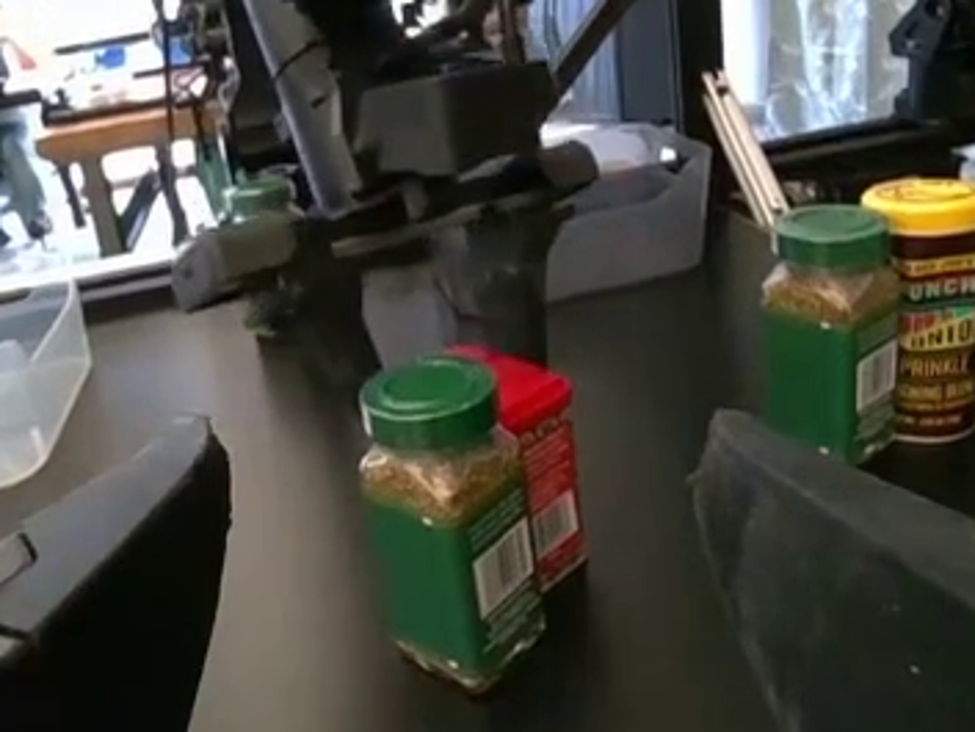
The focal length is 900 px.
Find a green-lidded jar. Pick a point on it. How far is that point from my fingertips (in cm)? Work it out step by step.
Where the fingertips would meet: pixel (460, 464), depth ≈ 11.0 cm
Green-lidded jar: pixel (440, 473), depth ≈ 28.6 cm
Ahead = object depth - fingertip depth = 28.6 - 11.0 = 17.6 cm
Right of the fingertips ≈ 1.0 cm
Down from the fingertips ≈ 3.4 cm
Straight-line distance = sqrt(ahead^2 + right^2 + down^2) = sqrt(17.6^2 + 1.0^2 + 3.4^2) = 18.0 cm
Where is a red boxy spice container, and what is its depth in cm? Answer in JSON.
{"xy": [531, 390], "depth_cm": 31.7}
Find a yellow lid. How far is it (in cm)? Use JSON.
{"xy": [932, 205], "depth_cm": 38.6}
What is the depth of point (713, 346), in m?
0.524
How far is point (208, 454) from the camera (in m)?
0.094
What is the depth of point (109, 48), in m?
3.468
